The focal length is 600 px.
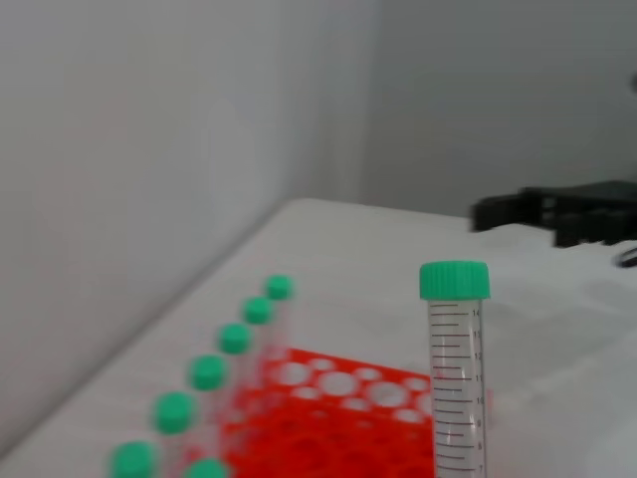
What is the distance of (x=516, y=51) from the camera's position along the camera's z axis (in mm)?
1087

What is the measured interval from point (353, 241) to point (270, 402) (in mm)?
420

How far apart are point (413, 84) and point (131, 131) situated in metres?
0.72

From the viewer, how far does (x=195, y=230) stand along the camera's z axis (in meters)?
0.73

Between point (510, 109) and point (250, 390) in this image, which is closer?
point (250, 390)

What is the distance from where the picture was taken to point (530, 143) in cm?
114.3

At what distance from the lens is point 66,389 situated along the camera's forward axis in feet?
1.80

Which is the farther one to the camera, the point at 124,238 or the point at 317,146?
the point at 317,146

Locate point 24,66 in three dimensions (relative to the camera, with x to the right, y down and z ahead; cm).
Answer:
(-21.2, -13.0, 45.2)

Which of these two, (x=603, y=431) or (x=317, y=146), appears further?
(x=317, y=146)

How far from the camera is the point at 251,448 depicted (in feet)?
1.48

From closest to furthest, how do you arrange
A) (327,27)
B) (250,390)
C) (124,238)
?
(250,390)
(124,238)
(327,27)

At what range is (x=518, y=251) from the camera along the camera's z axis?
0.83 meters

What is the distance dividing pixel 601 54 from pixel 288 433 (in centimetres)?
90.3

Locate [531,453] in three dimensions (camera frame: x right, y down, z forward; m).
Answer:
(0.174, 0.168, 0.484)

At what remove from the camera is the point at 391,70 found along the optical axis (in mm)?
1168

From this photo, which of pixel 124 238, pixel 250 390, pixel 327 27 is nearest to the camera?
pixel 250 390

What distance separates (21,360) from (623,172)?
3.371 feet

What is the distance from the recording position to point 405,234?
873 mm

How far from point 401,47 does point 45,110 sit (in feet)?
2.67

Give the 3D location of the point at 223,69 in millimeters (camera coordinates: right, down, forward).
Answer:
(-103, -202, 712)

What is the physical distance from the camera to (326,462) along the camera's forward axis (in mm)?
451

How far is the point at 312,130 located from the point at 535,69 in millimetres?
419
